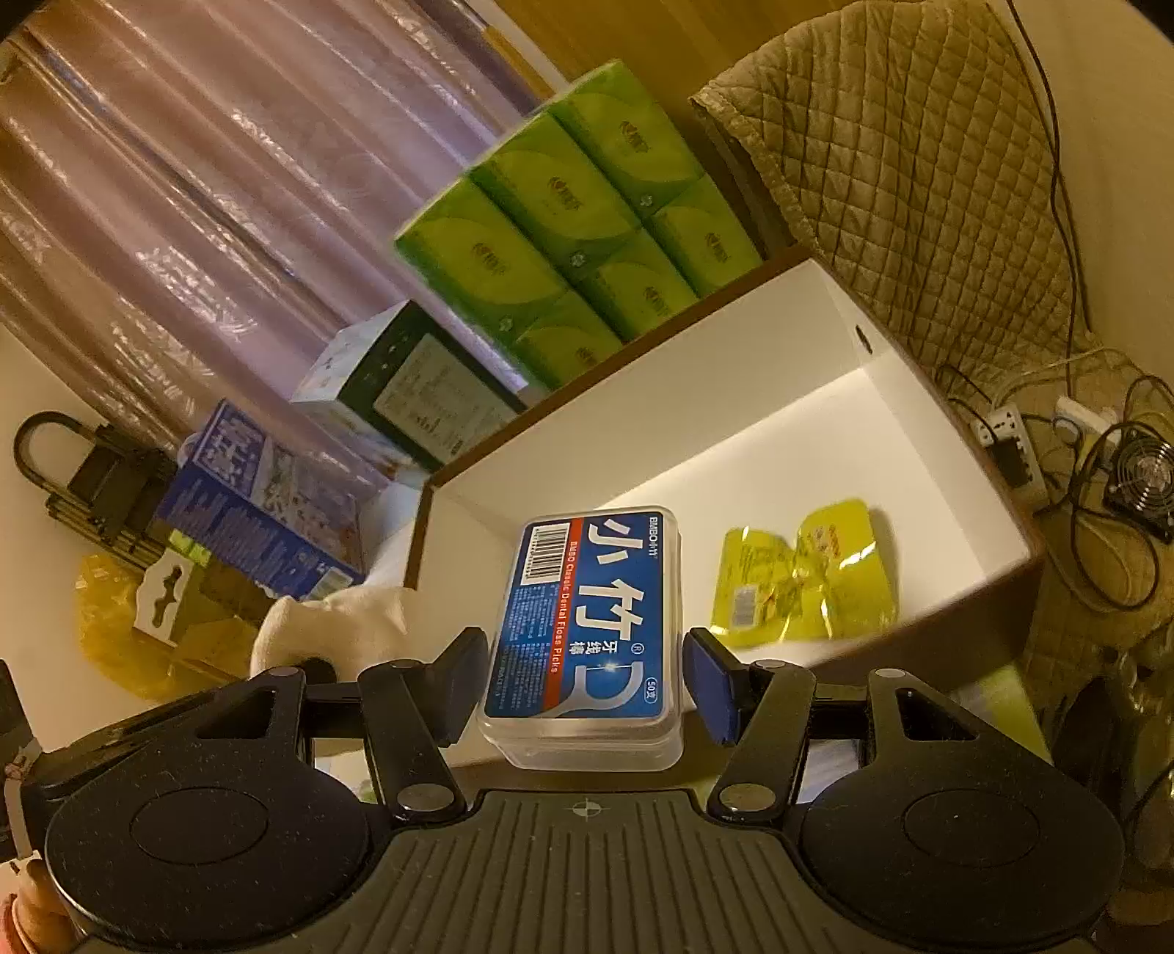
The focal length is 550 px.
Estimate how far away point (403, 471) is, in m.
0.617
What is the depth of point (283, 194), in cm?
109.5
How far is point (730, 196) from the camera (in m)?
0.478
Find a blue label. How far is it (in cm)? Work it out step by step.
Position in the image: (580, 647)
Edge pixels: (504, 614), (662, 615)
Size in the image = √((662 − 504)² + (615 − 614)²) = 158 px
Real size ≈ 4.0 cm
Distance from the camera = focal length × real size / size in the image = 550 × 4.0 / 158 = 13.9 cm
